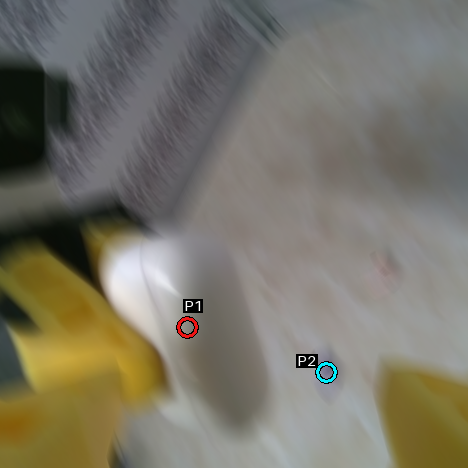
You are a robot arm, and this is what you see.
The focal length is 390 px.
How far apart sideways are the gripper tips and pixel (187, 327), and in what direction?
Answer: Left 1.5 cm
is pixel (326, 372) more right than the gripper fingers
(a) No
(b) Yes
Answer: b
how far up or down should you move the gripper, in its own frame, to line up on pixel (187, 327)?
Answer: Up 1.5 cm
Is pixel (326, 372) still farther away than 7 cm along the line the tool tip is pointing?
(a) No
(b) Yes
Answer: b
